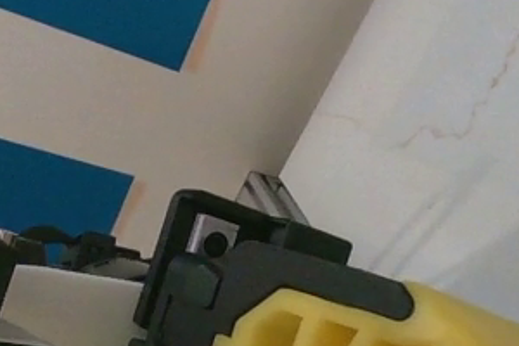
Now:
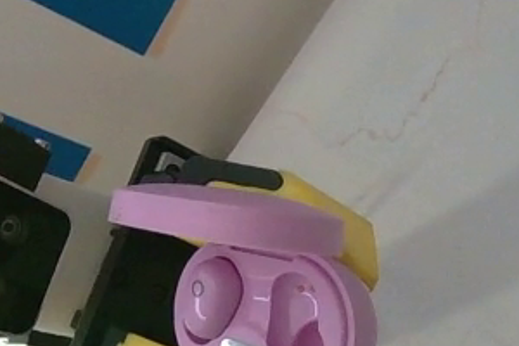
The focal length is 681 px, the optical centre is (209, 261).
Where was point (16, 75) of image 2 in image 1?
[46, 108]
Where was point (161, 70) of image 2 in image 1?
[200, 85]
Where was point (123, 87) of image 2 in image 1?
[161, 108]
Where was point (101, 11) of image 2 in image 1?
[127, 30]
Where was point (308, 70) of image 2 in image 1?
[360, 67]
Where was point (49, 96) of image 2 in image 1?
[83, 126]
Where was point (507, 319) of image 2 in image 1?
out of view
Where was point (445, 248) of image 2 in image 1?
out of view
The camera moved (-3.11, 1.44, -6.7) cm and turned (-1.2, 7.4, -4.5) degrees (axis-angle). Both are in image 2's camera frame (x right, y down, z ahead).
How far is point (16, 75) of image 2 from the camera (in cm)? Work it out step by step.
In image 1: (46, 108)
Lens distortion: small
With the camera's turn undone = (46, 108) rotated by (1.2, -7.4, 4.5) degrees = (-38, 70)
Parallax in x = -38 − 16 = -54 px
Pixels from centre = -38 − 209 = -247 px
Depth = (focal length × move right − pixels from centre × move ahead) / parallax = (681 × (-3.11) − (-247) × (-6.7)) / (-54) = (-2117.91 − 1654.9) / (-54) = -3772.81 / (-54) = 69.9 cm
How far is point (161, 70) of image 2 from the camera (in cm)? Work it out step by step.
In image 1: (200, 85)
Lens distortion: small
With the camera's turn undone = (200, 85) rotated by (1.2, -7.4, 4.5) degrees = (126, 64)
Parallax in x = 126 − 161 = -35 px
Pixels from centre = 126 − 209 = -83 px
Depth = (focal length × move right − pixels from centre × move ahead) / parallax = (681 × (-3.11) − (-83) × (-6.7)) / (-35) = (-2117.91 − 556.1) / (-35) = -2674.01 / (-35) = 76.4 cm
